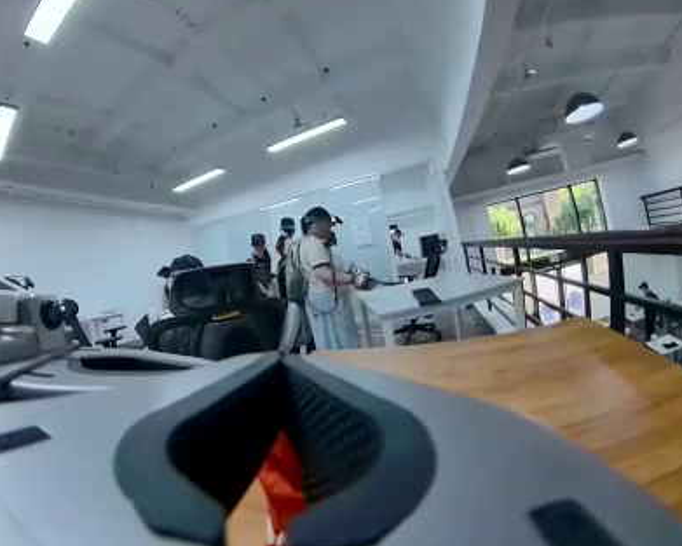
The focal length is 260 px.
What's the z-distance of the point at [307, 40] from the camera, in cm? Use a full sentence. The camera is separated from the point at [307, 40] by 233.0 cm.
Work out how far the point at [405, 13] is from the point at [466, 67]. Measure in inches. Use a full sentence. The straight-line distance between the point at [405, 13] and the point at [466, 67] is 58.6 in.
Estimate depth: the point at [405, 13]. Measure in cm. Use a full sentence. In camera coordinates, the point at [405, 13] has a depth of 207.5 cm.
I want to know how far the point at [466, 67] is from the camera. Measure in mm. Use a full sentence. The point at [466, 67] lies at roughly 1487 mm from the camera.
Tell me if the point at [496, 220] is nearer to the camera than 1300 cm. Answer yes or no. Yes
